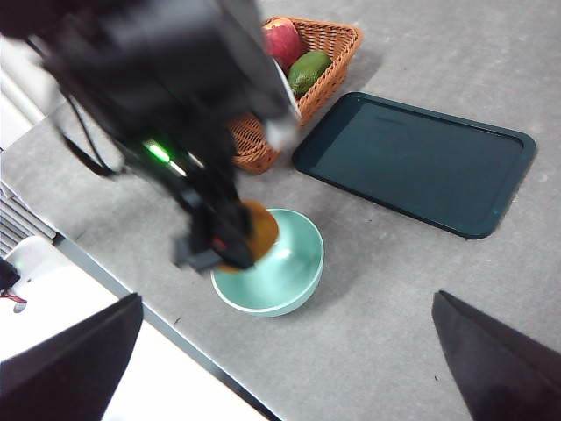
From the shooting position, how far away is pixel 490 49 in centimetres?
58.5

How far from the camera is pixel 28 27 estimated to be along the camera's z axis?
18.2 cm

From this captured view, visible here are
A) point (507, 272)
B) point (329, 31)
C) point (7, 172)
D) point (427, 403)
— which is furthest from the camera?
point (7, 172)

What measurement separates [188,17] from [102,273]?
422mm

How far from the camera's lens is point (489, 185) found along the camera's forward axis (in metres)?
0.45

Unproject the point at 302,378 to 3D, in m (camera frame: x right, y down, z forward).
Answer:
(0.015, 0.161, 0.378)

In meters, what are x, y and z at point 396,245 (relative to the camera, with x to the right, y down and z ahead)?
(0.120, 0.039, 0.437)

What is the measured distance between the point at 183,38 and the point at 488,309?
35.1 cm

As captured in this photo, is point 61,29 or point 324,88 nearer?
point 61,29

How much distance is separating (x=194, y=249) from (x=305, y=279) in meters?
0.19

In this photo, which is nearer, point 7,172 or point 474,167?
point 474,167

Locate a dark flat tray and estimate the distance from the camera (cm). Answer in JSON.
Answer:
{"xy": [416, 161], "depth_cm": 49.2}

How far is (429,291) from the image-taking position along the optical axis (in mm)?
398

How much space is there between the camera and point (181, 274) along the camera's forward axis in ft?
1.57

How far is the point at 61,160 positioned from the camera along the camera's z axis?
670 mm

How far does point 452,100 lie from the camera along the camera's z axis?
54.4 centimetres

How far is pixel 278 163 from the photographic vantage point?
1.807ft

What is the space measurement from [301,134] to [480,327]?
497 mm
